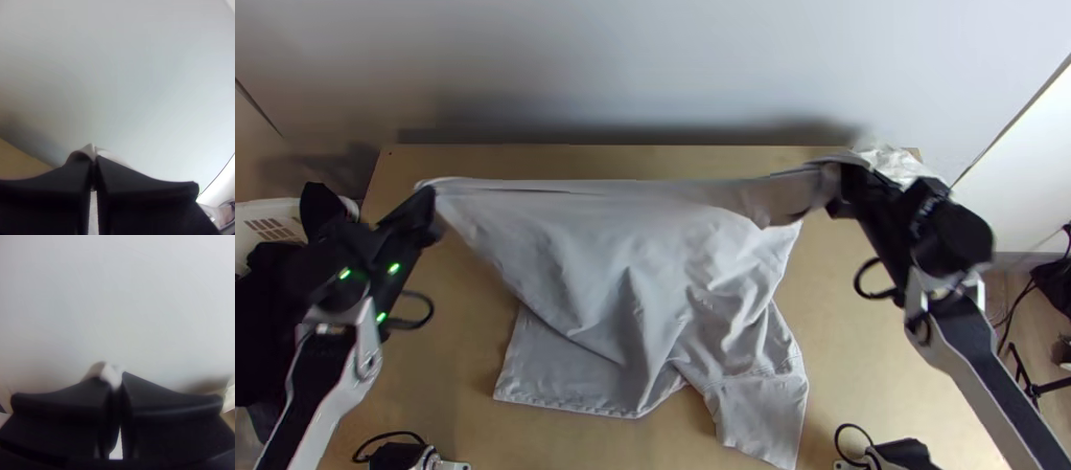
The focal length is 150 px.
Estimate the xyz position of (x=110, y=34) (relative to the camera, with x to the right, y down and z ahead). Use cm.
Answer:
(-1.5, -28.5, 46.2)

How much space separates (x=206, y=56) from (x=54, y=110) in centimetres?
69.8

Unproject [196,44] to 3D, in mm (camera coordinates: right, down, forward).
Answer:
(360, -314, 539)

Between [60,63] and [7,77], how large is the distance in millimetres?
208

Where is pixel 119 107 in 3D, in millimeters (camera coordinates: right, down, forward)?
(8, -38, 561)

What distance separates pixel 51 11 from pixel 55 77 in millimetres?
249

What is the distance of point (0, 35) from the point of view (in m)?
0.362

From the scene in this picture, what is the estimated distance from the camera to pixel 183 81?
23.06 inches

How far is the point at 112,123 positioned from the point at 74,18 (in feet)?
1.365

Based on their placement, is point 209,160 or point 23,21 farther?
point 209,160

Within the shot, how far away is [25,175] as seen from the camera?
349 millimetres

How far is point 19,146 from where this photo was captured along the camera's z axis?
1.703ft

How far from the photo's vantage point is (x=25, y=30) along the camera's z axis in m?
0.386

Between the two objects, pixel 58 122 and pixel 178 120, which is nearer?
pixel 58 122

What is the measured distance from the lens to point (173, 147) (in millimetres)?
698

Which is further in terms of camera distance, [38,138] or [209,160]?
[209,160]

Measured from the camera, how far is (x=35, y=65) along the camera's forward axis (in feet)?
1.438

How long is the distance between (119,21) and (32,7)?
1.041 feet

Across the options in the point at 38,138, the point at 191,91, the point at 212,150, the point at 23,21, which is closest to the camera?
the point at 23,21

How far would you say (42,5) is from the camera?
1.211 ft

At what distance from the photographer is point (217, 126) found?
0.735 m

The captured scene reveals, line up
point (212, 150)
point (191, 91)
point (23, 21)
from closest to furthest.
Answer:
point (23, 21) → point (191, 91) → point (212, 150)

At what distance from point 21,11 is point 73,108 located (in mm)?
431
